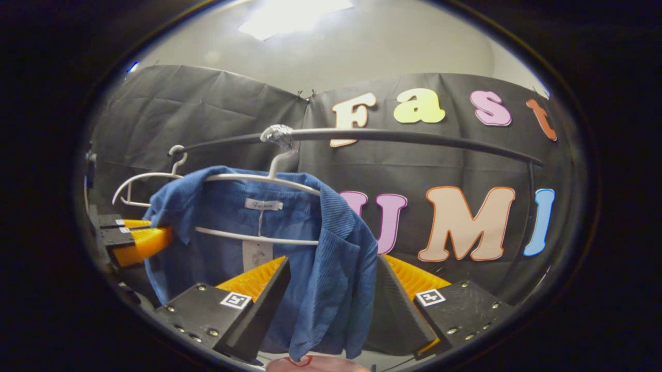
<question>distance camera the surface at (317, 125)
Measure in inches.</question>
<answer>I'd say 36.2 in.</answer>
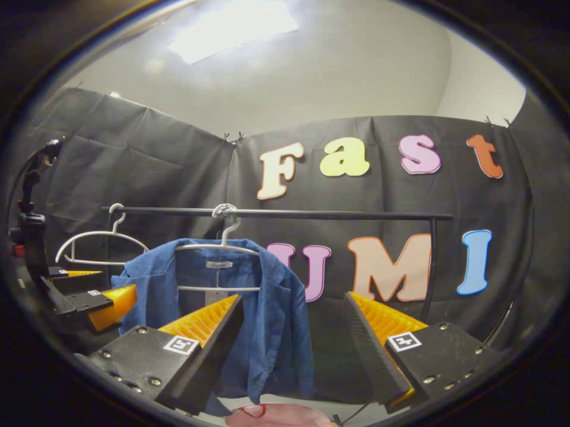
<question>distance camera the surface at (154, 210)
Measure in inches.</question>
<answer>I'd say 14.4 in.</answer>
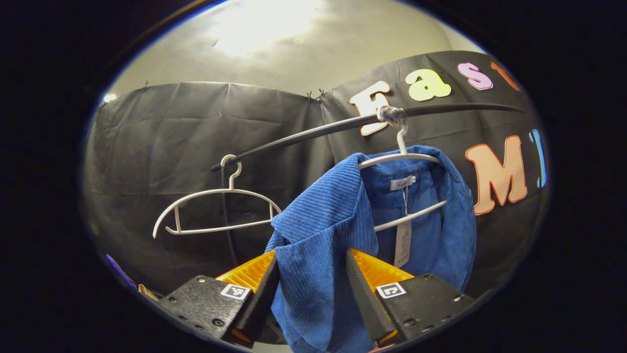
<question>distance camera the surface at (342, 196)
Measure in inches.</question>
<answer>I'd say 5.4 in.</answer>
